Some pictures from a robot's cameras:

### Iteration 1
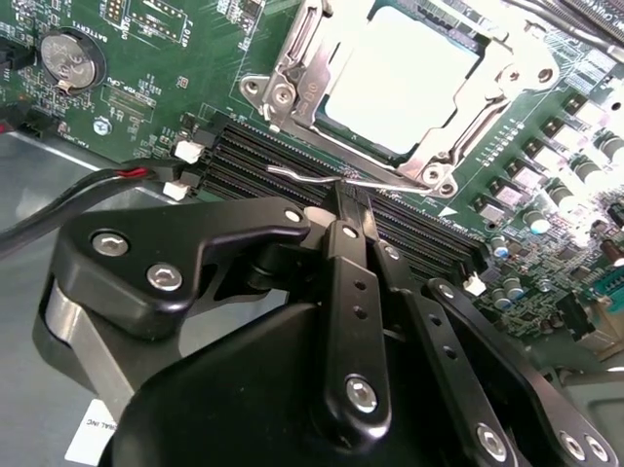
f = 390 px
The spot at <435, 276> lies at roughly 19.8 centimetres from the camera.
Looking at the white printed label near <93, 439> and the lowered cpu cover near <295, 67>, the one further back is the lowered cpu cover.
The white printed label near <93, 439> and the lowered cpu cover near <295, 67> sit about 13.3 centimetres from each other.
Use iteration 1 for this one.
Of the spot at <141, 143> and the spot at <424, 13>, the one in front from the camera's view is the spot at <424, 13>.
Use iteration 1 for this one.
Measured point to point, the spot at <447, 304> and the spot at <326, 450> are 6.6 centimetres apart.

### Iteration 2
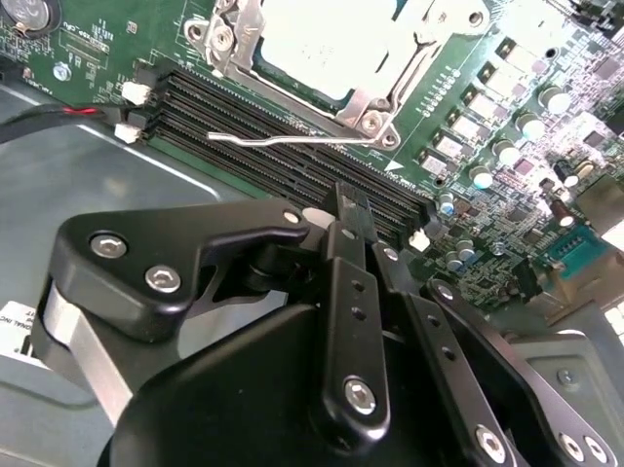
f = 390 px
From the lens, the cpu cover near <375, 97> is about 15.6 centimetres away.
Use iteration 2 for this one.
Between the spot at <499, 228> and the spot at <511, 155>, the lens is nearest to the spot at <511, 155>.
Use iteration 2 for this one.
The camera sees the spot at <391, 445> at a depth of 6.5 centimetres.
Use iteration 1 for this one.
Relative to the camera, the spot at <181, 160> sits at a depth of 15.9 centimetres.
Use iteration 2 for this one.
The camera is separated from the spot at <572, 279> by 18.8 centimetres.
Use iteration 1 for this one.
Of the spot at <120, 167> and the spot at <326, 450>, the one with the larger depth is the spot at <120, 167>.
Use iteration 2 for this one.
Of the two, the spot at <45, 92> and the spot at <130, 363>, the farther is the spot at <45, 92>.
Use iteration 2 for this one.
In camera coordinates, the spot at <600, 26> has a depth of 13.5 centimetres.
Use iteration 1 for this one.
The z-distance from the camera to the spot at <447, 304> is 11.4 centimetres.
